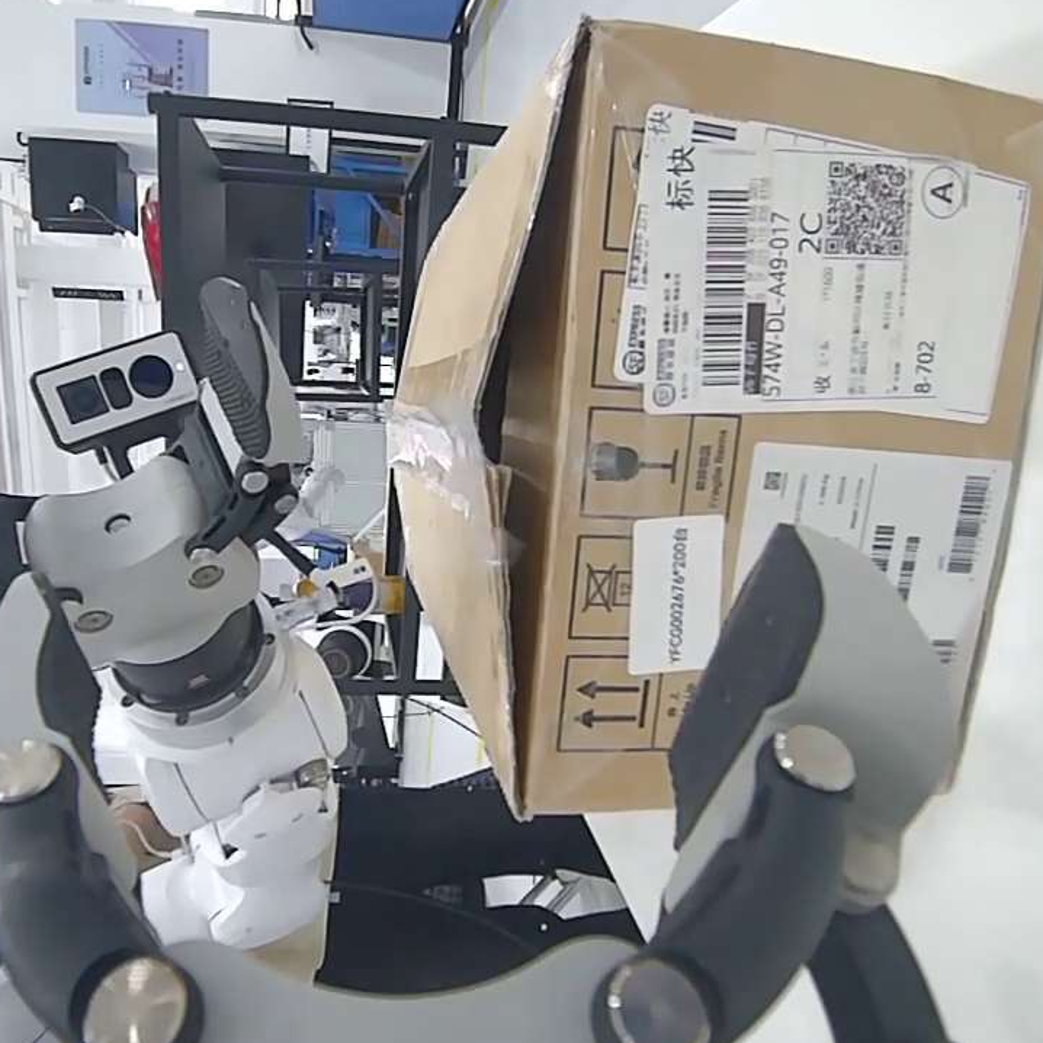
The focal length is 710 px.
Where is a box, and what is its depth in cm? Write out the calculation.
Pixel: (732, 288)
Opposite edges: (641, 808), (771, 47)
Apparent size = √((771 − 641)² + (808 − 47)²) = 772 px
Actual size ≈ 23.9 cm
Distance from the camera = focal length × actual size / apparent size = 710 × 23.9 / 772 = 22.0 cm
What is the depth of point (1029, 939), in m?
0.214
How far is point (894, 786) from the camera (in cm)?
7.3
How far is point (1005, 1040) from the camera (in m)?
0.220
